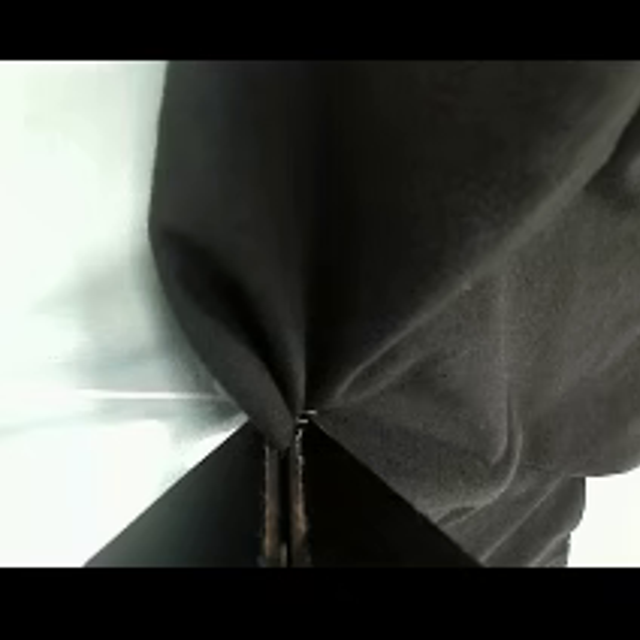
Input: Find the distance between the spot at pixel [170, 128] and the camera. Answer in a sentence.
Output: Its depth is about 11.8 centimetres.
Input: Depth check: is the spot at pixel [76, 342] in front of the spot at pixel [43, 89] from the camera's point of view? Answer yes or no.
Output: no
Input: Depth to the spot at pixel [58, 191], please. Answer in a sentence.
Output: The depth is 11.4 centimetres.
Input: Quick one: depth of the spot at pixel [37, 182]? Answer in a sentence.
Output: It's about 11.1 centimetres away.
Input: please estimate depth for the spot at pixel [25, 327]
Tell me briefly.
Output: Looks like 12.2 centimetres.
Input: please estimate depth for the spot at pixel [89, 409]
Answer in a sentence.
Output: I'd estimate 13.7 centimetres.
